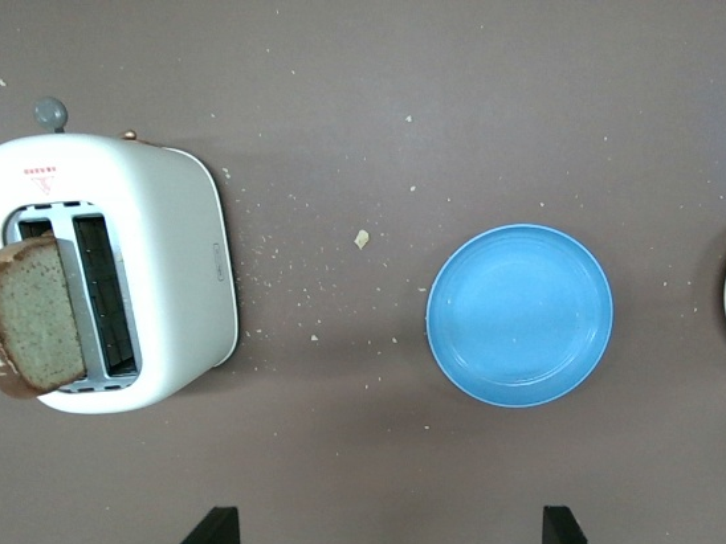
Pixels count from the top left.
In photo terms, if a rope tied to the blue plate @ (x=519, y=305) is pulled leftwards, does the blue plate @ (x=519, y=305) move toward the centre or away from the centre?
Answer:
toward the centre
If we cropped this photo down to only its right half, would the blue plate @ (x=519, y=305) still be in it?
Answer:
yes
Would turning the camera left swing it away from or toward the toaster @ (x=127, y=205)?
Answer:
toward
